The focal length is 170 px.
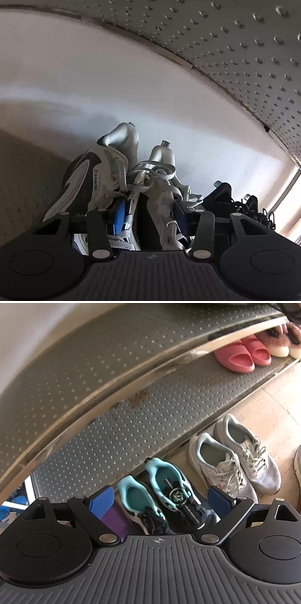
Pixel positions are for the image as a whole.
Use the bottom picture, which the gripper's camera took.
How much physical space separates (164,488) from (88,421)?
0.758ft

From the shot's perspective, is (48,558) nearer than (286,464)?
Yes

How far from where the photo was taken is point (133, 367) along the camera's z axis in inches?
8.05

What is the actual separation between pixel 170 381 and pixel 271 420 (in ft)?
1.15

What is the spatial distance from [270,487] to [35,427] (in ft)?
1.63

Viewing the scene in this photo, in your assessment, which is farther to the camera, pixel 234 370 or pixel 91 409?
pixel 234 370

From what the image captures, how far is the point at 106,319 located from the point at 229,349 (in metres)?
0.39

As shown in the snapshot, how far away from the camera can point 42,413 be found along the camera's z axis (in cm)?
21.8

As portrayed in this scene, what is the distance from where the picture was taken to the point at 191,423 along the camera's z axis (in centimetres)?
44.4

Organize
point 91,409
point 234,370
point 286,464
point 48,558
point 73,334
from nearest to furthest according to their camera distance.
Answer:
point 48,558
point 91,409
point 73,334
point 286,464
point 234,370

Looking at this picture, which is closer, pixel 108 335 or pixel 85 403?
pixel 85 403

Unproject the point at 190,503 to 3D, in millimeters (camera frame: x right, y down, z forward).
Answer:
(85, 107, 355)

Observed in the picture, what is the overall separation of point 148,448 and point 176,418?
0.376 feet

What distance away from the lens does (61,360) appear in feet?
0.86

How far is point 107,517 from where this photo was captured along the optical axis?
1.426 ft

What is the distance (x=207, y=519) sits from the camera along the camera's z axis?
1.142 ft

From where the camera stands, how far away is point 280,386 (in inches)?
18.55

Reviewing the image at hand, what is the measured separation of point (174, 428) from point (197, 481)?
150 mm

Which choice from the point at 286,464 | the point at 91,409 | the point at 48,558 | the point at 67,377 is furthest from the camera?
the point at 286,464

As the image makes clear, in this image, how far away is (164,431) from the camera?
0.45 metres

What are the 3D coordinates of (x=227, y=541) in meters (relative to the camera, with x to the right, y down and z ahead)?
(0.032, 0.038, 0.061)

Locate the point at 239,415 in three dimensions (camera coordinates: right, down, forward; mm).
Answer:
(275, -118, 475)

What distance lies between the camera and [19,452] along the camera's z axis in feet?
0.67
